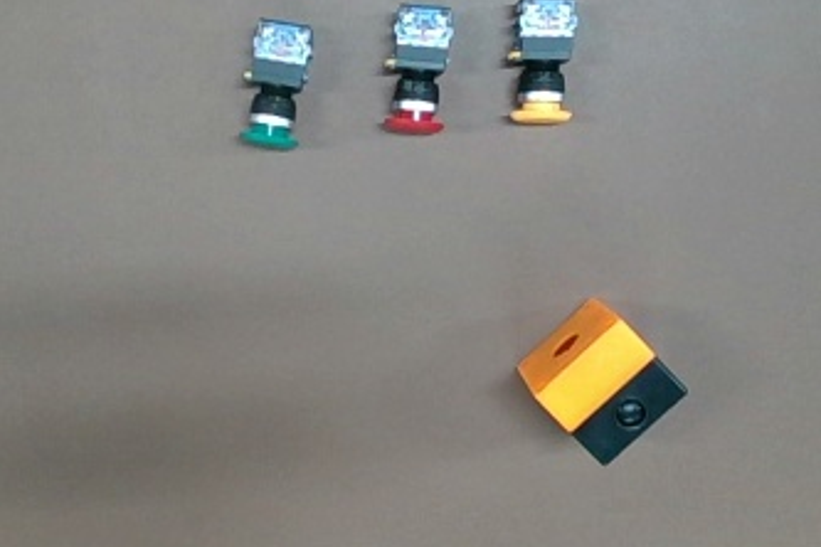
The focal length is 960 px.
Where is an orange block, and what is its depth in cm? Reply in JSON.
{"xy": [595, 351], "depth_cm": 58.4}
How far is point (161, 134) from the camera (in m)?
0.641
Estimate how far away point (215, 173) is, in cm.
64.5
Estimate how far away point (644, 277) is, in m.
0.655
